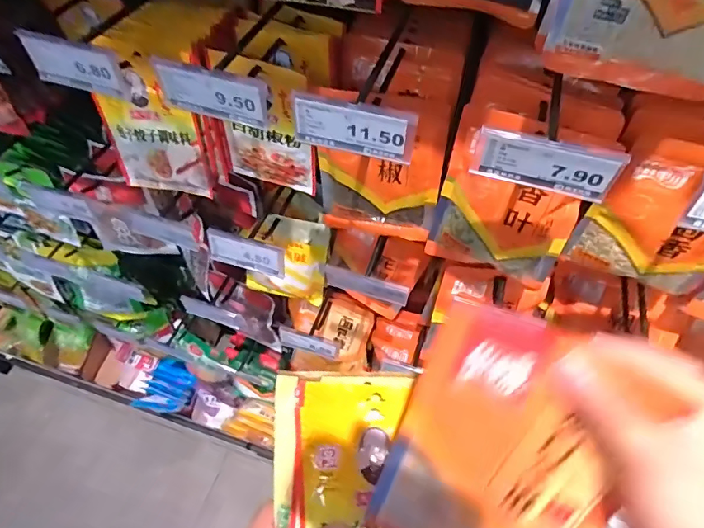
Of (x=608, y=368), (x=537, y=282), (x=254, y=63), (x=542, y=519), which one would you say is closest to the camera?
(x=608, y=368)

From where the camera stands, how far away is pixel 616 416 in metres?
0.24

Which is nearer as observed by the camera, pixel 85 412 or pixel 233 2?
pixel 233 2

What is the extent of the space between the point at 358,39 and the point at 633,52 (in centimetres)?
28.8

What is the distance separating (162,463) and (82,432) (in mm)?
291

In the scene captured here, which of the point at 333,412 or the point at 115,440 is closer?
the point at 333,412

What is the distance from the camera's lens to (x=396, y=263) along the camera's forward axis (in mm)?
664

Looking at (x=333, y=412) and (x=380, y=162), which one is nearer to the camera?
(x=333, y=412)

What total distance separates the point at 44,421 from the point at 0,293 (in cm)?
61.2

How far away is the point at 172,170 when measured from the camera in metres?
0.55

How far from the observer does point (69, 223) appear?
2.589 ft

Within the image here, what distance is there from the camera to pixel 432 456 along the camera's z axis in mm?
288

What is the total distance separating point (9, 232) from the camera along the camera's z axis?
93.5cm

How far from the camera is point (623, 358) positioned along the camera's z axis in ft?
0.78

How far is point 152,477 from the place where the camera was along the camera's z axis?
1528mm

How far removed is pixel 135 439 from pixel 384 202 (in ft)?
4.62

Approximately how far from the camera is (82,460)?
154.7 centimetres

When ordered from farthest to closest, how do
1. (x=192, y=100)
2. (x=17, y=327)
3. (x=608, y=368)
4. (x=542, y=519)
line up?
(x=17, y=327) > (x=192, y=100) > (x=542, y=519) > (x=608, y=368)

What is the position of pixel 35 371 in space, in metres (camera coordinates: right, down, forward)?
(-1.053, 0.357, 1.515)

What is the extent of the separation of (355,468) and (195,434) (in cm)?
132.1

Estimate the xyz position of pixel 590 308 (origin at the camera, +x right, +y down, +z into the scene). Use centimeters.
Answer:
(31.7, 5.9, 62.5)

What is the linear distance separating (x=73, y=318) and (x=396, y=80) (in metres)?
1.03

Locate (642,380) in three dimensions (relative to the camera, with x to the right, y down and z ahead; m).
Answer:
(0.145, 0.058, 0.236)
